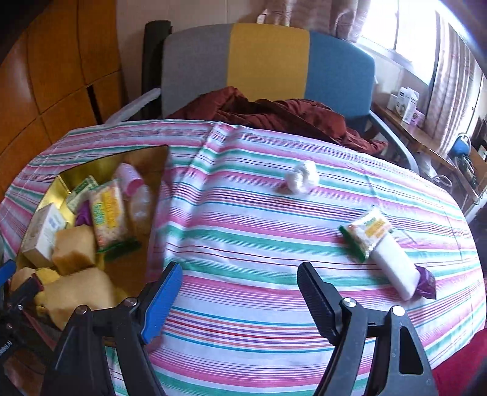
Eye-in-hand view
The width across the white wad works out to 1.6 in.
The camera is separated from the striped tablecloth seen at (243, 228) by 9.3 in.
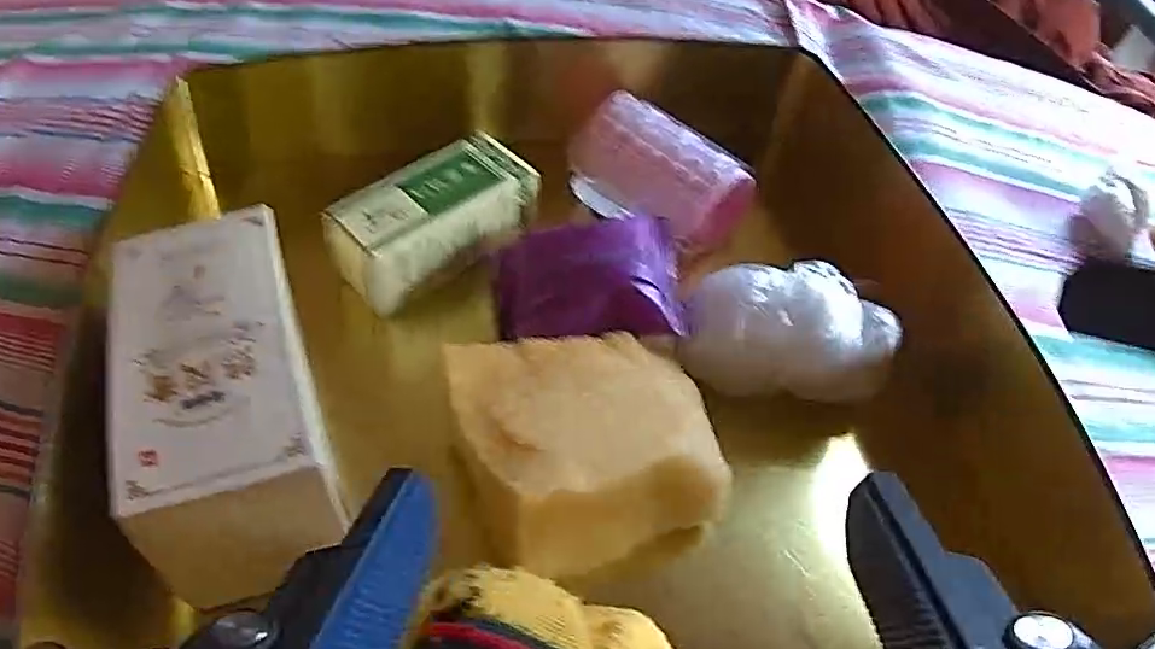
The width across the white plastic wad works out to 1.7 in.
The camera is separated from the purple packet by 9.0 in.
